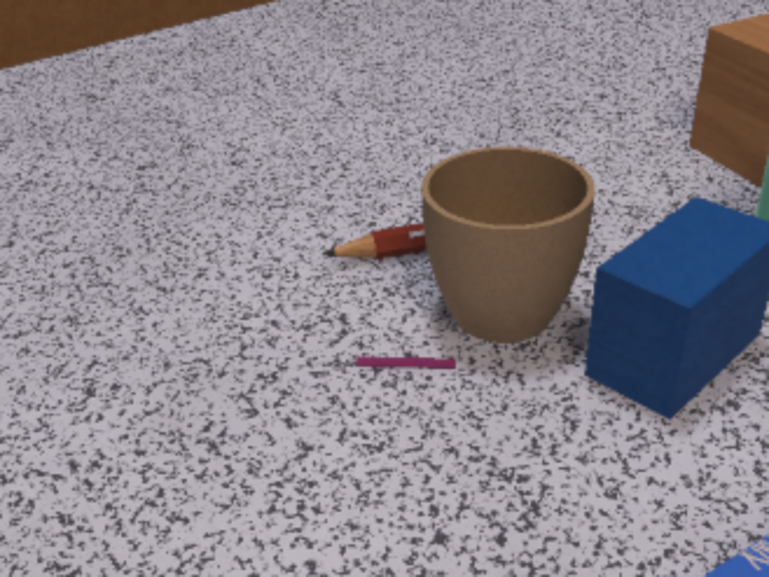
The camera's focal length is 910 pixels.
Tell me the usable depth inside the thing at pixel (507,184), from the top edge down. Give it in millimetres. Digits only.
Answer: 45
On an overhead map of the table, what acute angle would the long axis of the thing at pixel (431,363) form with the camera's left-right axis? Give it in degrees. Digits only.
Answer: 5
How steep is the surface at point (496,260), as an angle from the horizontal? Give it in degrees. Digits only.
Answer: 87
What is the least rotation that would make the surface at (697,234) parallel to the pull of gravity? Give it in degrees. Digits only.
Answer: 90
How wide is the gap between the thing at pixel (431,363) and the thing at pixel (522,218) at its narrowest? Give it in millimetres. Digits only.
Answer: 13
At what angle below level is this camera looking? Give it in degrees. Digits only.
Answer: 35
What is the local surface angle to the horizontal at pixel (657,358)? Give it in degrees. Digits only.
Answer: 90
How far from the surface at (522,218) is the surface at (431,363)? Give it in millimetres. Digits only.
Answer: 63
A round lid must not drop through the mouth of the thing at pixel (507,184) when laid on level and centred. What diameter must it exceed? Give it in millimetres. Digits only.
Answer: 48
